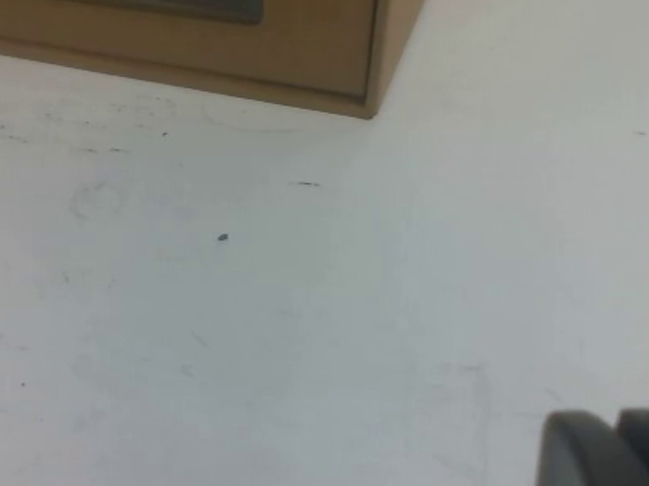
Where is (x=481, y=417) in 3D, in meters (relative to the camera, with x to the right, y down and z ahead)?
(0.044, 0.050, 0.279)

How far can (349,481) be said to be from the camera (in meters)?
0.258

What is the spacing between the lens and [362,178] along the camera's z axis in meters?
0.365

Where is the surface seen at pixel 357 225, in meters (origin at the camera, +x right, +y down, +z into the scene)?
(0.011, -0.006, 0.343)

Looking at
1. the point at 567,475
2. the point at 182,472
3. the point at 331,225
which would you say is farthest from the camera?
the point at 331,225

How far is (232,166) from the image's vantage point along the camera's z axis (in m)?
0.364

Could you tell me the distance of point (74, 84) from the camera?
0.396 meters

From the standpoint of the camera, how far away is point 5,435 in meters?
0.258

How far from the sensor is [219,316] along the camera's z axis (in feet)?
0.990

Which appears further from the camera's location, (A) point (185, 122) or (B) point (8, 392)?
(A) point (185, 122)

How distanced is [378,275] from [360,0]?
0.110 meters

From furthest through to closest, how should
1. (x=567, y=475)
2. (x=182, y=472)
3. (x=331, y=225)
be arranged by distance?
(x=331, y=225)
(x=182, y=472)
(x=567, y=475)

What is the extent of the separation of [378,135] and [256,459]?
168 millimetres

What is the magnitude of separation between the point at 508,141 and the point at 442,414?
14.8 centimetres

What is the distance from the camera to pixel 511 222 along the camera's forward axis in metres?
0.351

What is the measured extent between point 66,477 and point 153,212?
11.5cm

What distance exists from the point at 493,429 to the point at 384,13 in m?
0.164

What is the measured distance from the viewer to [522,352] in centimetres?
30.1

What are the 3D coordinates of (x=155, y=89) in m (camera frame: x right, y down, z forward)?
(-0.069, -0.063, 0.397)

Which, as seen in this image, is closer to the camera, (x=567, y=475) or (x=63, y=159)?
(x=567, y=475)

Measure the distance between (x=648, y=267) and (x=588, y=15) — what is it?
0.611ft

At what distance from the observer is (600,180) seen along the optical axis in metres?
0.375

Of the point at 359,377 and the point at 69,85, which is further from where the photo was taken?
the point at 69,85
